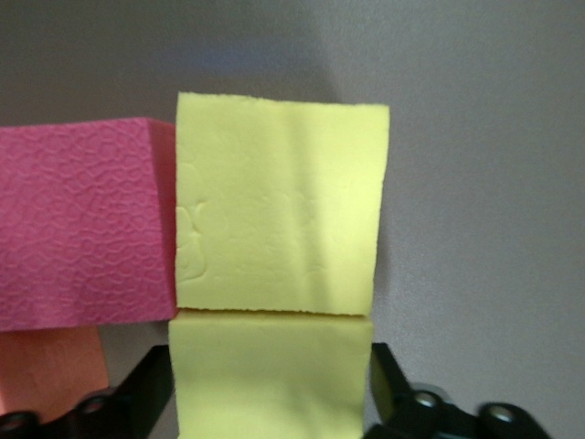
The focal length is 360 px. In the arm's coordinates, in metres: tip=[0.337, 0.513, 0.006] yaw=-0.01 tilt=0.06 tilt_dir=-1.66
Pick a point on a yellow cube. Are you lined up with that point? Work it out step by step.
Yellow cube: at (271, 383)
Spot straight below the gripper: (271, 349)
Error right in the image ≈ 0.004 m
Error up in the image ≈ 0.016 m, after correcting for the viewing angle (in raw pixels, the point is below the landing spot)
Image right, in the arm's axes = (cos(yaw), sin(yaw)) = (cos(-0.01), sin(-0.01)) = (1.000, -0.010)
Image up, in the arm's axes = (-sin(yaw), cos(yaw)) = (0.010, 1.000)
Move = error right * image right + error up * image up = 0.004 * (1.000, -0.010) + 0.016 * (0.010, 1.000) = (0.004, 0.016) m
Target = tip + move = (0.337, 0.513) + (0.004, 0.016) = (0.341, 0.529) m
Distance to move = sqrt(0.004^2 + 0.016^2) = 0.016 m
Lined up (within 0.02 m)? 0.016 < 0.02, so yes
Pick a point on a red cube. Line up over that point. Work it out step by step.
Red cube: at (82, 219)
Spot straight below the gripper: (271, 349)
Error right in the image ≈ -0.052 m
Error up in the image ≈ 0.070 m
Image right, in the arm's axes = (cos(yaw), sin(yaw)) = (cos(-0.01), sin(-0.01)) = (1.000, -0.010)
Image up, in the arm's axes = (-sin(yaw), cos(yaw)) = (0.010, 1.000)
Move = error right * image right + error up * image up = -0.052 * (1.000, -0.010) + 0.070 * (0.010, 1.000) = (-0.051, 0.071) m
Target = tip + move = (0.337, 0.513) + (-0.051, 0.071) = (0.286, 0.584) m
Distance to move = sqrt((-0.051)^2 + 0.071^2) = 0.087 m
Lined up to begin with (within 0.02 m)? 0.087 >= 0.02, so no
